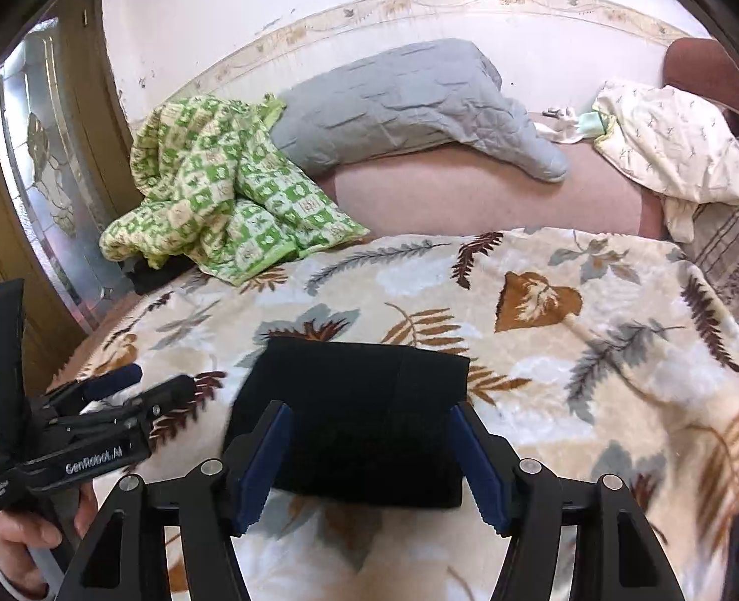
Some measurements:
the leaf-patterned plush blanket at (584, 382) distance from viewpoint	24.6 centimetres.
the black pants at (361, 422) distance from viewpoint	22.6 centimetres.
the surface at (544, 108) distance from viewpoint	56.5 centimetres.
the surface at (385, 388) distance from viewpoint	23.9 centimetres.
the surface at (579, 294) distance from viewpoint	33.9 centimetres.
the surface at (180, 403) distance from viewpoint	15.6 centimetres.
